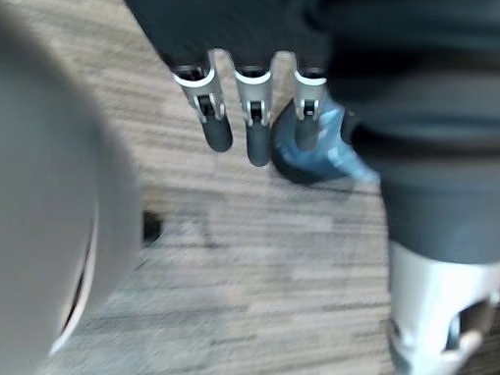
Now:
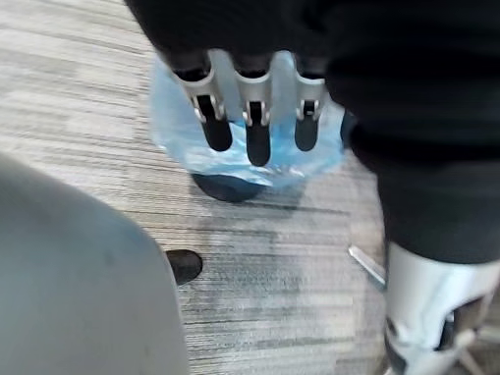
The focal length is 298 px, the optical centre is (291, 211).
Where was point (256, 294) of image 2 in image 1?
[320, 267]
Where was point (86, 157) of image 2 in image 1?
[181, 140]
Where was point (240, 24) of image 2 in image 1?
on the gripper
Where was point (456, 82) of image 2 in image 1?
on the gripper
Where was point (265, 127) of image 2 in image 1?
on the gripper
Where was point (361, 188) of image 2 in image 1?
hidden
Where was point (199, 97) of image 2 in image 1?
on the gripper
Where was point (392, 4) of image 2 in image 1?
on the gripper
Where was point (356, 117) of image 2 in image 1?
on the gripper
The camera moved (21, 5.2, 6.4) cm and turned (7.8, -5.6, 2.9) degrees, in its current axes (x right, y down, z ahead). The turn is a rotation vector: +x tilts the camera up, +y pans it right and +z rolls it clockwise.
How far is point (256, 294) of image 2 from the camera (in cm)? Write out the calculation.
Same point in image 1: (320, 267)
Lens distortion: small
Corrected for the turn = (320, 267) rotated by (-7.8, 5.6, -2.9) degrees = (355, 309)
Parallax in x = 355 - 256 = 99 px
Pixels from centre = 355 - 291 = 64 px
Depth = (focal length × move right - pixels from centre × move ahead) / parallax = (298 × 21 - 64 × 6.4) / 99 = (6258 - 409.6) / 99 = 5848.4 / 99 = 59.1 cm
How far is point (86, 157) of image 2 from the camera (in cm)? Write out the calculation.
Same point in image 1: (181, 140)
Lens distortion: small
Corrected for the turn = (181, 140) rotated by (-7.8, 5.6, -2.9) degrees = (213, 188)
Parallax in x = 213 - 86 = 127 px
Pixels from centre = 213 - 291 = -78 px
Depth = (focal length × move right - pixels from centre × move ahead) / parallax = (298 × 21 - (-78) × 6.4) / 127 = (6258 - (-499.2)) / 127 = 6757.2 / 127 = 53.2 cm
